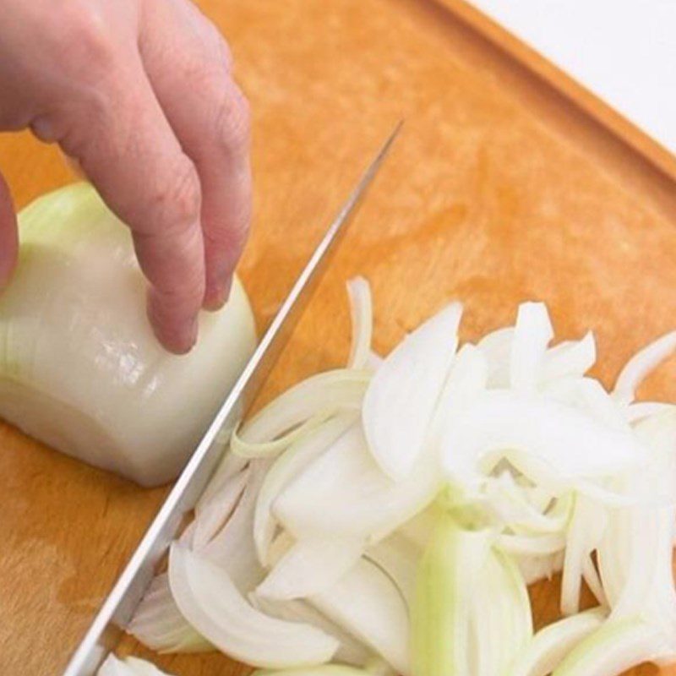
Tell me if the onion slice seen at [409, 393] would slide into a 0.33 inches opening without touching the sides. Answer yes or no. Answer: no
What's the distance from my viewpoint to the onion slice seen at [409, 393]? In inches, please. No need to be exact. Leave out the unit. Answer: 22
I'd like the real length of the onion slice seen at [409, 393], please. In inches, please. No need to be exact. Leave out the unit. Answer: 2
